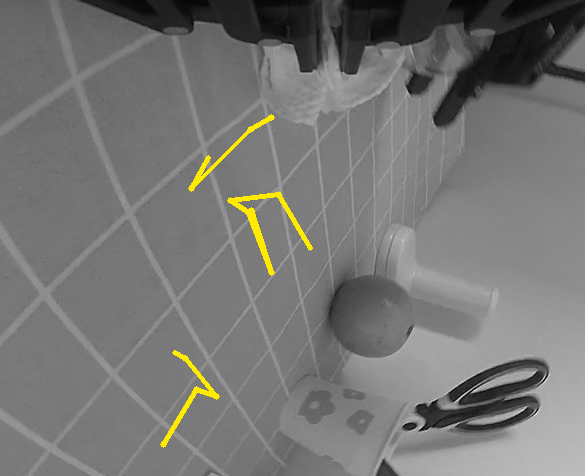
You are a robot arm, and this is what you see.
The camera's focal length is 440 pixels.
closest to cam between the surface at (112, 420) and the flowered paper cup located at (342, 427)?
The surface at (112, 420)
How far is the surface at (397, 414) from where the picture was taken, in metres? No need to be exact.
0.28 m
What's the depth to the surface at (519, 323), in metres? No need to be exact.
0.40 m
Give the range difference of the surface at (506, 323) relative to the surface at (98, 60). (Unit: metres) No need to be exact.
0.30 m
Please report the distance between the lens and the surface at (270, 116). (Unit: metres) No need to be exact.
0.19 m
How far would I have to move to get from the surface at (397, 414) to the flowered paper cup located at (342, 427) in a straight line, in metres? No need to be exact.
0.04 m
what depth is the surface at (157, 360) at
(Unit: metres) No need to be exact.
0.17 m
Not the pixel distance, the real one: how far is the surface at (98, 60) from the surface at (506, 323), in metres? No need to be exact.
0.43 m
